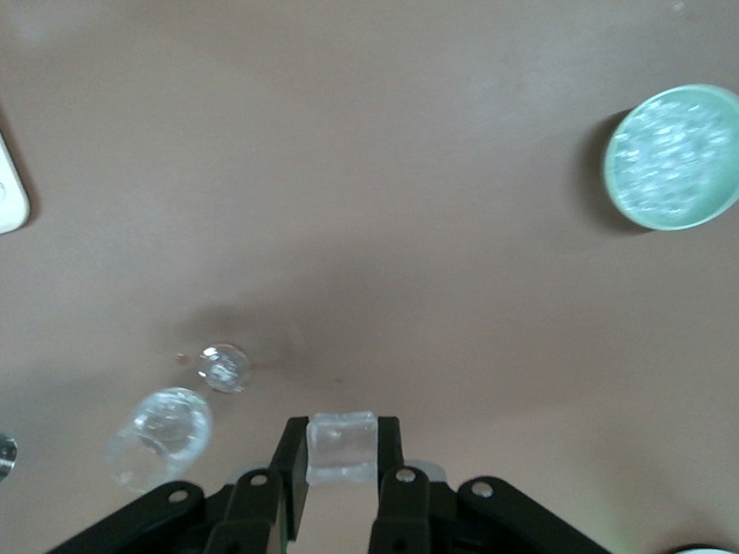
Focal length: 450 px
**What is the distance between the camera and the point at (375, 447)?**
approximately 6.0 in

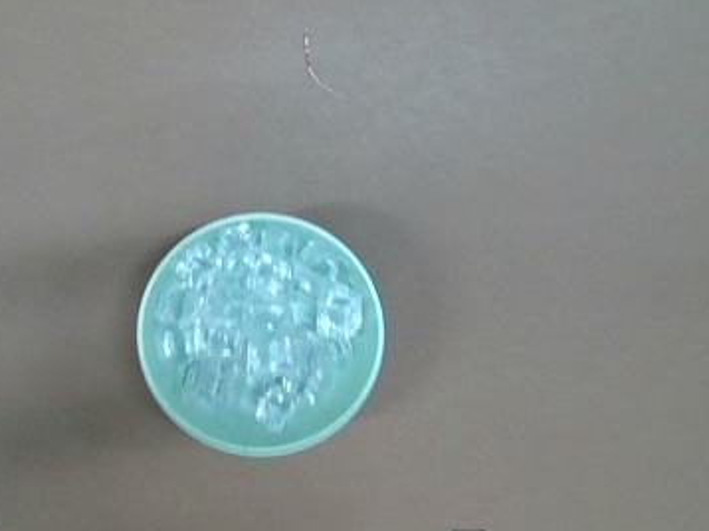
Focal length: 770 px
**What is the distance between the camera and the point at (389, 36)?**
approximately 17.6 in

